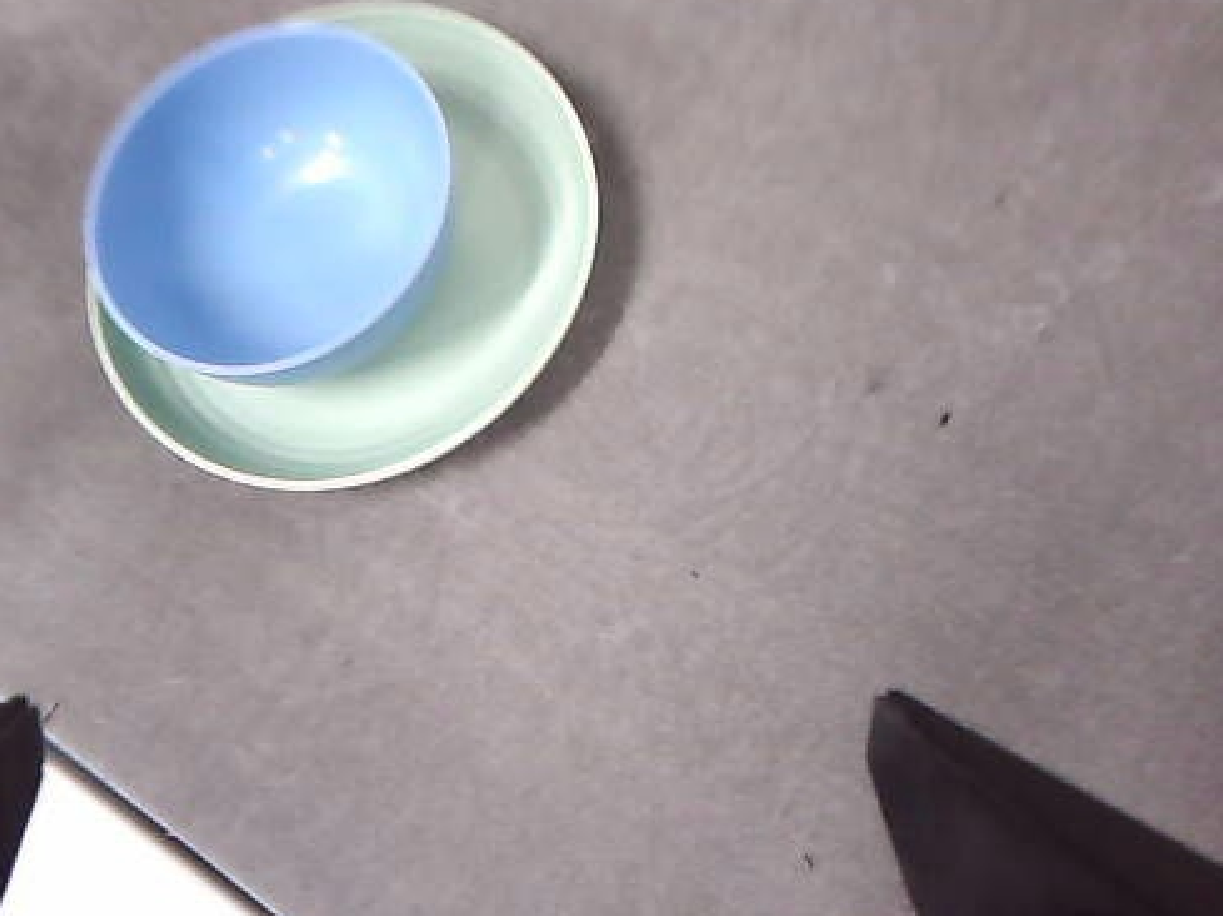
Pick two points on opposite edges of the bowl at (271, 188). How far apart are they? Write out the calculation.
Physical size ≈ 12.8 cm
Edge pixels: (90, 184), (444, 218)
Size in pixels = √((444 − 90)² + (218 − 184)²) = 356 px
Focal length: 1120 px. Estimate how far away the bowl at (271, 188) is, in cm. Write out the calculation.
Depth = focal length × physical size ÷ size in pixels = 1120 × 12.8 ÷ 356 = 40.3 cm
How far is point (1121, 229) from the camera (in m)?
0.376
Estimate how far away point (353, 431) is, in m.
0.410
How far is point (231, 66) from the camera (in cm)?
41.3
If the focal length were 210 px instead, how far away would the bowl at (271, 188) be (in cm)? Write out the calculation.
Depth = focal length × physical size ÷ size in pixels = 210 × 12.8 ÷ 356 = 7.6 cm
